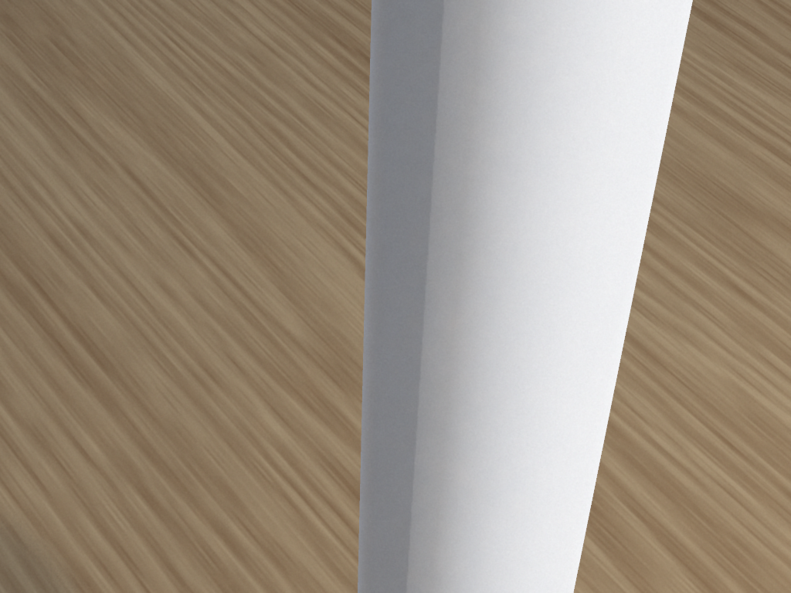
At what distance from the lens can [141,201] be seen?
2.977ft

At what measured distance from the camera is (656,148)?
21.1 cm

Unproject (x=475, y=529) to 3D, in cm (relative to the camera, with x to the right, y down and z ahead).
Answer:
(1.4, 4.2, 25.5)

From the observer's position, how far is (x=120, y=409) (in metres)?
0.801

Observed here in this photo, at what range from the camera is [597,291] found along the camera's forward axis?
8.70 inches

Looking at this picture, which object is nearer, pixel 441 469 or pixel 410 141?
pixel 410 141

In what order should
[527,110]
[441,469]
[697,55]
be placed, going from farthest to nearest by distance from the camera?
[697,55] → [441,469] → [527,110]

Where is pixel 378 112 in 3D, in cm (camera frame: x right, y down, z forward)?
(-0.3, -2.7, 21.3)

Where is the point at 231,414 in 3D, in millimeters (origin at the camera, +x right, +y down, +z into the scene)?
(-92, 66, 799)

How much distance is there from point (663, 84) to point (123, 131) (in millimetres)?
783

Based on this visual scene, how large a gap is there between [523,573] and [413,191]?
0.295 ft

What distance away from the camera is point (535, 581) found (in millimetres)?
271

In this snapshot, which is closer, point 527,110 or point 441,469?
point 527,110

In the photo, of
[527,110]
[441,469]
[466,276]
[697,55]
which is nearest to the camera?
[527,110]

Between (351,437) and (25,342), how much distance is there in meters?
0.202

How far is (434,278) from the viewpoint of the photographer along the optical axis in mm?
218

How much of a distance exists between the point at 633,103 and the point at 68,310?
690 millimetres

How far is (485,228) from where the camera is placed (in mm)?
208

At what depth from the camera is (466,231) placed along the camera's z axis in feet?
0.687

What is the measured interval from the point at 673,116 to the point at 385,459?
748 millimetres

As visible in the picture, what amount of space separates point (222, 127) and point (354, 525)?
321mm

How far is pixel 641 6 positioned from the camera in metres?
0.185

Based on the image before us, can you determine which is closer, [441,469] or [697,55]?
[441,469]
